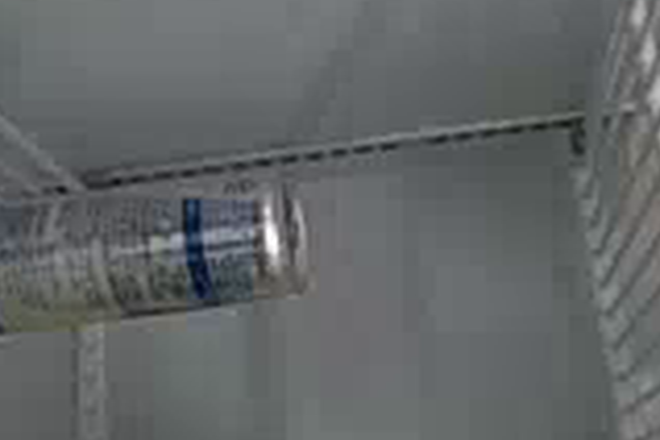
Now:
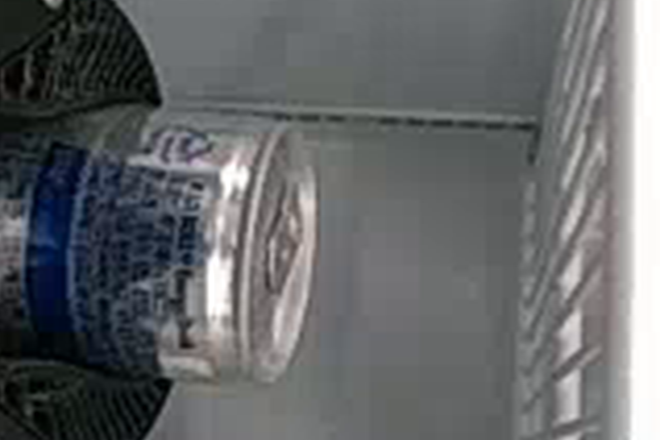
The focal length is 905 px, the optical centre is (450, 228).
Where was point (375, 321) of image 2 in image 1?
[456, 330]
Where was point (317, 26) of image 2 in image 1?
[380, 53]
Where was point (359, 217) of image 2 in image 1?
[421, 236]
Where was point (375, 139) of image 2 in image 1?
[423, 161]
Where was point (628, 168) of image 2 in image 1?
out of view
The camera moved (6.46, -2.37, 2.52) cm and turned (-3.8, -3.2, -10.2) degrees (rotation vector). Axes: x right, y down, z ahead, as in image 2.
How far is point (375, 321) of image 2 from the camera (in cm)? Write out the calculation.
Match in image 1: (456, 330)
Lens distortion: small
With the camera's turn undone = (456, 330) rotated by (3.8, 3.2, 10.2) degrees = (493, 274)
Shift in x = 493 − 375 = 118 px
Pixels from centre = 493 − 450 = 43 px
Depth = (focal length × move right − pixels from centre × move ahead) ÷ shift = (905 × 6.46 − 43 × 2.52) ÷ 118 = (5846.3 − 108.36) ÷ 118 = 5737.94 ÷ 118 = 48.6 cm
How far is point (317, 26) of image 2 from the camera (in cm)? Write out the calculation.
Match in image 1: (380, 53)
Lens distortion: small
With the camera's turn undone = (380, 53) rotated by (3.8, 3.2, 10.2) degrees = (468, -15)
Shift in x = 468 − 317 = 151 px
Pixels from centre = 468 − 450 = 18 px
Depth = (focal length × move right − pixels from centre × move ahead) ÷ shift = (905 × 6.46 − 18 × 2.52) ÷ 151 = (5846.3 − 45.36) ÷ 151 = 5800.94 ÷ 151 = 38.4 cm
